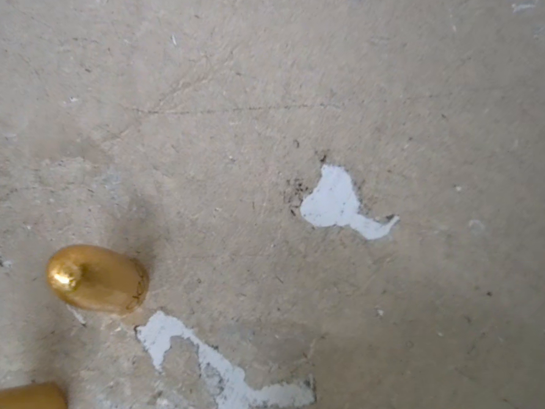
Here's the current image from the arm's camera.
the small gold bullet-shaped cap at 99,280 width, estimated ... 0.02 m
